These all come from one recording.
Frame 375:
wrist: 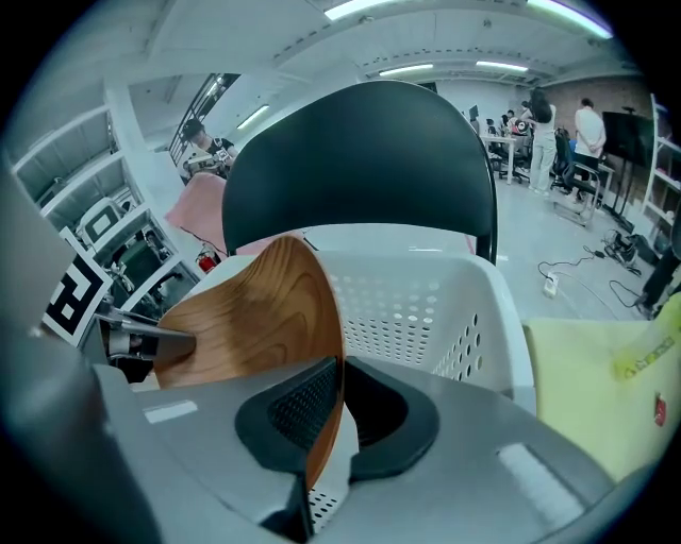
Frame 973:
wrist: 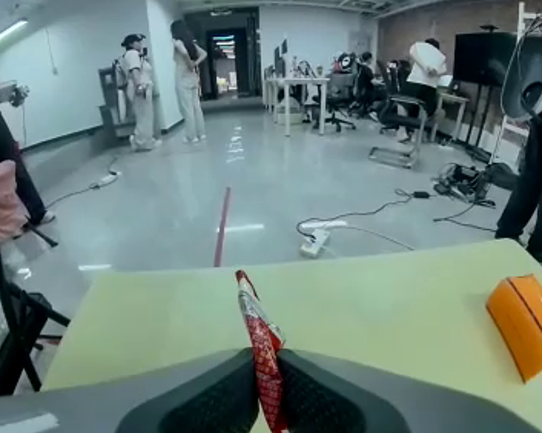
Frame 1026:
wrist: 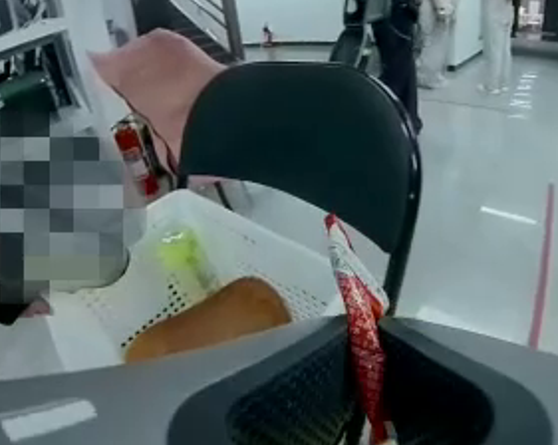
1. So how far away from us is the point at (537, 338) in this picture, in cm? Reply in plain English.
Its depth is about 66.4 cm.
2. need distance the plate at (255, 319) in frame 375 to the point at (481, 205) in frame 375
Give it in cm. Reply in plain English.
~24.6 cm
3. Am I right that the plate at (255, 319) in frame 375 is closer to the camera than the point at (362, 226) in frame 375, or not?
Yep
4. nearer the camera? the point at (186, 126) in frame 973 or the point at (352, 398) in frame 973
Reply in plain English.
The point at (352, 398) in frame 973, by the look of it.
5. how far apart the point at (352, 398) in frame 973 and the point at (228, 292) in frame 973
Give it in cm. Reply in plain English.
About 32.1 cm apart.
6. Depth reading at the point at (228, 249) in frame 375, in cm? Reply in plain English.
29.8 cm from the camera.
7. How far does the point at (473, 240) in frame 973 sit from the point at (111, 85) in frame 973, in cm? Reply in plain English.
Around 474.5 cm.
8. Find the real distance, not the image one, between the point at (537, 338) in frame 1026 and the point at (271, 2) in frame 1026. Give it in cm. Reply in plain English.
558.8 cm
